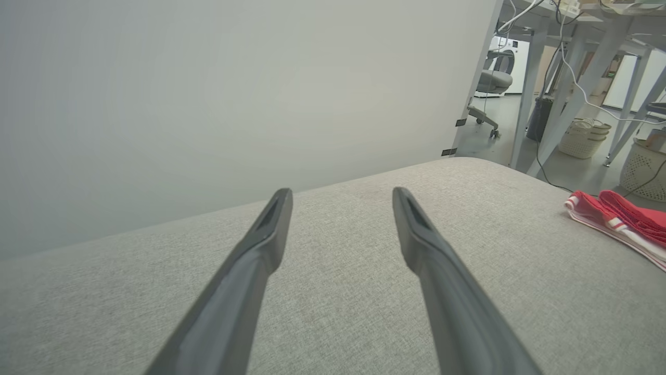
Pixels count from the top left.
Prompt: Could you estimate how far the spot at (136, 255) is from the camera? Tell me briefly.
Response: About 24.3 centimeters from the camera.

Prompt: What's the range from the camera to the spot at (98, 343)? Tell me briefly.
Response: 16.4 centimeters or so.

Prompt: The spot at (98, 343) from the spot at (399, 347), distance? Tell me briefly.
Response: roughly 20.9 centimeters

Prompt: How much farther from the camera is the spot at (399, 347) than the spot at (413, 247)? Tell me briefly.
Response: Around 9.8 centimeters deeper.

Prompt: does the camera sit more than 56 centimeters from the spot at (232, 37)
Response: No

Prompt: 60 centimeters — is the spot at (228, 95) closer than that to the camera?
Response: Yes

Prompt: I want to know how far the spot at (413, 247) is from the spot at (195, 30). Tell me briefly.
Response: About 39.8 centimeters.

